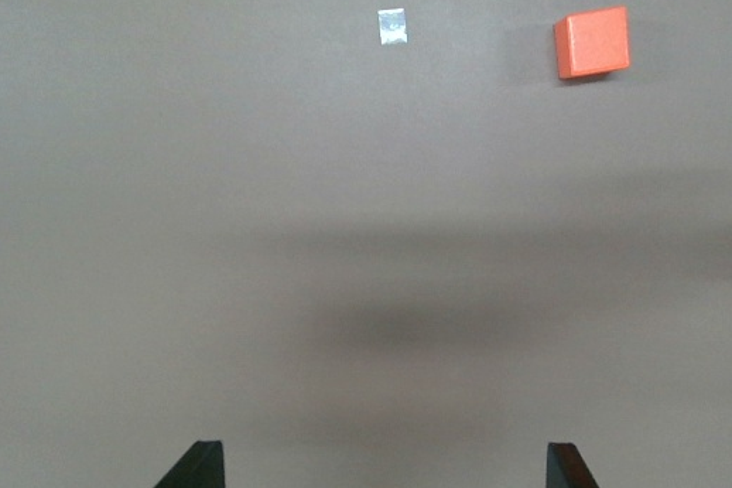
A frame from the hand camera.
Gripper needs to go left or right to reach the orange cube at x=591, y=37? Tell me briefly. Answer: right
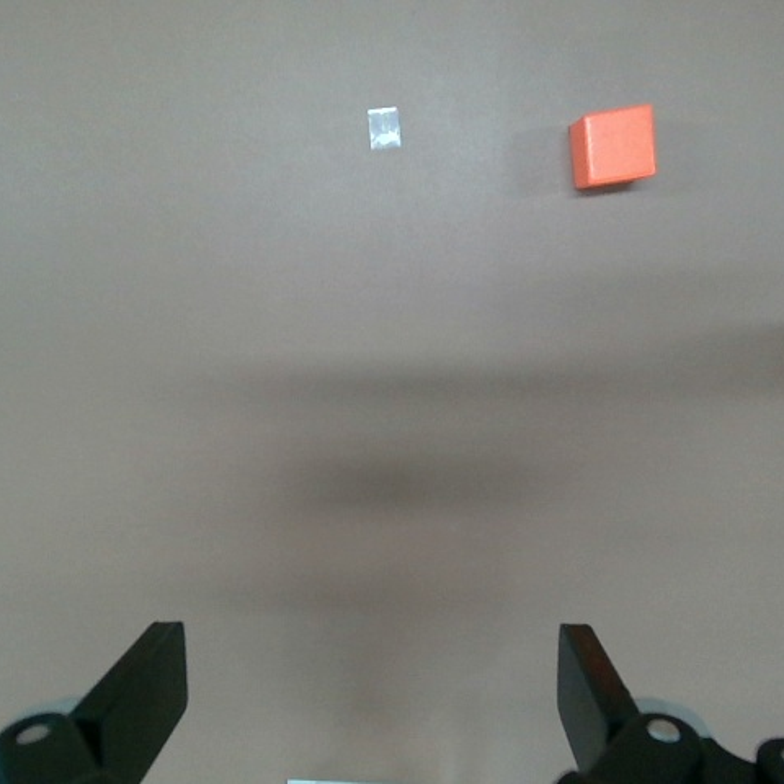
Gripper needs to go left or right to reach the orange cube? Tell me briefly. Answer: right
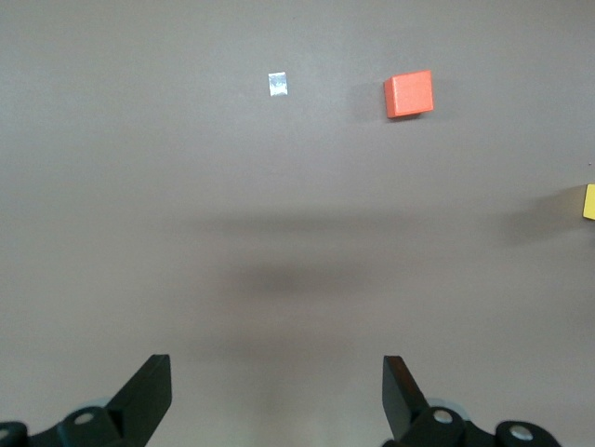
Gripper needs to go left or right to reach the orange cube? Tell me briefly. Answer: right
